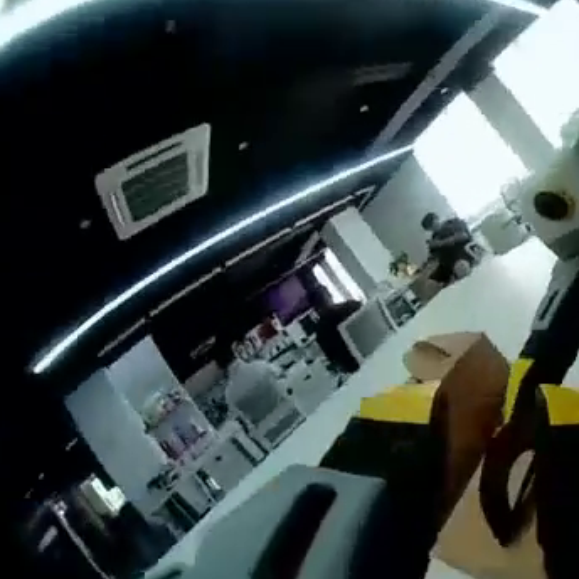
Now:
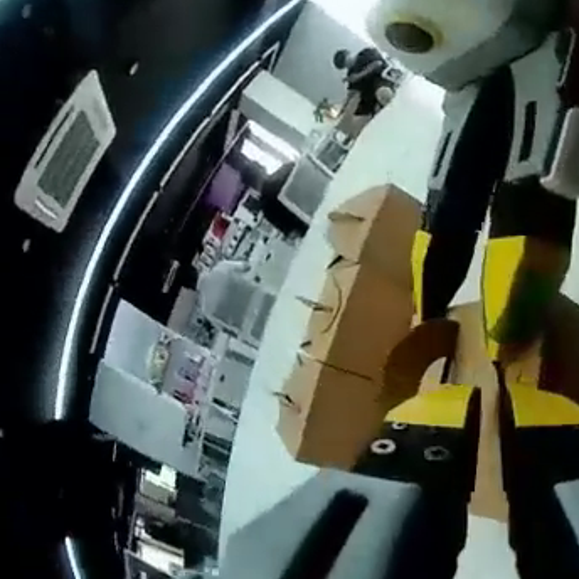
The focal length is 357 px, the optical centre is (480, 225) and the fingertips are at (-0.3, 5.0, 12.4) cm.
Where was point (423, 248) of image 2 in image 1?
[523, 369]
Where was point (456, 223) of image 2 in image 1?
[553, 353]
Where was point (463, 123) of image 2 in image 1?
[570, 284]
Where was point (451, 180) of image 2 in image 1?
[556, 322]
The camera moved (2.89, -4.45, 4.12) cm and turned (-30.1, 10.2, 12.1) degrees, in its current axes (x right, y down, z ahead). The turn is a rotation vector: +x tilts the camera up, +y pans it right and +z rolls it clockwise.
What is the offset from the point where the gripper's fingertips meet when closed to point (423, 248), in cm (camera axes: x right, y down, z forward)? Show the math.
Match in image 1: (523, 369)
Lens distortion: too large to triangulate
Depth by eye: about 16.3 cm
Right of the camera = (x - centre x) * depth / focal length = (423 - 480) * 16.3 / 357 = -2.6 cm
Down from the camera = (y - centre y) * depth / focal length = (248 - 225) * 16.3 / 357 = 1.1 cm
Offset = (right, down, depth) - fingertips = (-2.6, 1.1, 16.3) - (-0.3, 5.0, 12.4) = (-2.3, -3.9, 3.9) cm
Between the fingers? no
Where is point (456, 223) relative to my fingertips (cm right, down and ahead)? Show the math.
Match in image 1: (553, 353)
Lens distortion: too large to triangulate
Depth by eye: about 16.3 cm
Right of the camera = (x - centre x) * depth / focal length = (456 - 480) * 16.3 / 357 = -1.1 cm
Down from the camera = (y - centre y) * depth / focal length = (223 - 225) * 16.3 / 357 = -0.1 cm
Offset = (right, down, depth) - fingertips = (-1.1, -0.1, 16.3) - (-0.3, 5.0, 12.4) = (-0.8, -5.1, 3.9) cm
Between the fingers? no
